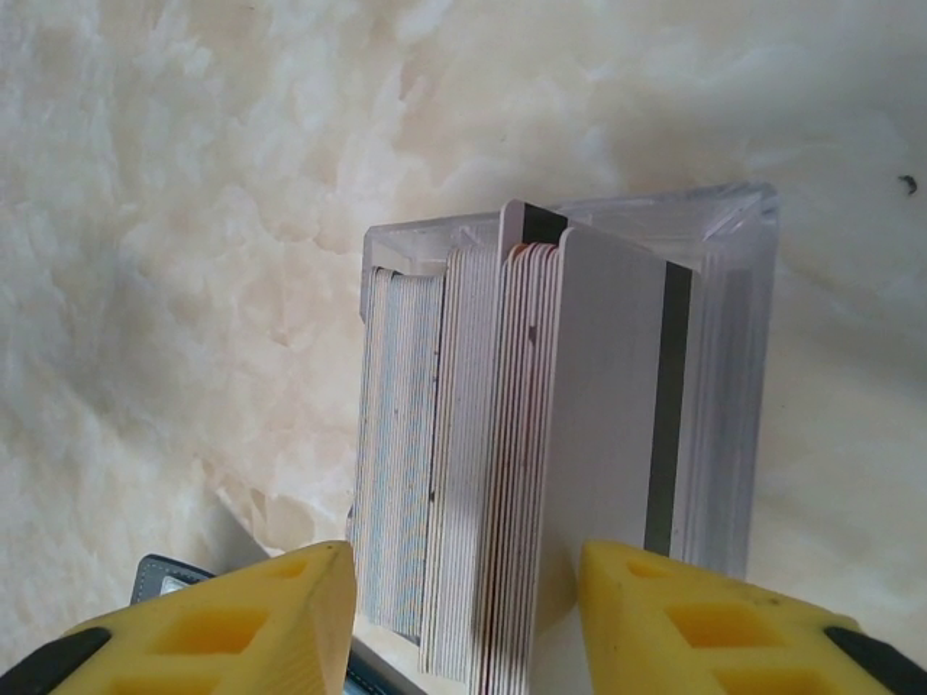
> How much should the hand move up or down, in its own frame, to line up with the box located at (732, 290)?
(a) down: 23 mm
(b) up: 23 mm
b
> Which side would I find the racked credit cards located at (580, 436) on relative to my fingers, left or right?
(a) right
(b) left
a
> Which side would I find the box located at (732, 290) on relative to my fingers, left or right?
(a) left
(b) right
b
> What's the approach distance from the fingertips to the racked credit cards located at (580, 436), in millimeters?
12 mm
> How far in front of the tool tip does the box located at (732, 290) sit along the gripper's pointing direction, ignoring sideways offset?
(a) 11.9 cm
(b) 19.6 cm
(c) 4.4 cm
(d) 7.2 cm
d
